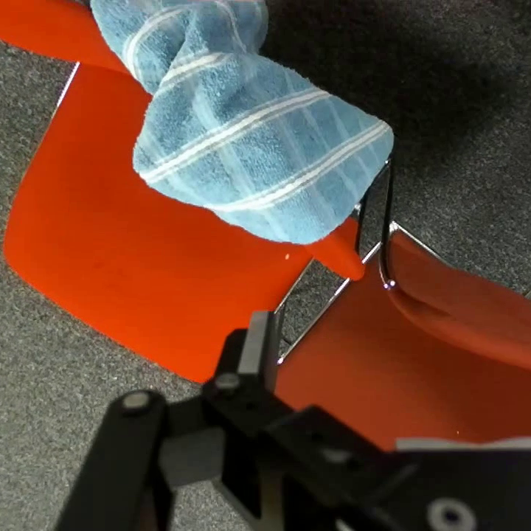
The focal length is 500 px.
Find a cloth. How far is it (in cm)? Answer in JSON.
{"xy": [256, 148], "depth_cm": 38.5}
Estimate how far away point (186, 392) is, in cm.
143.5
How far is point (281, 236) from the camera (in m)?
0.422
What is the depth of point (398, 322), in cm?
79.1
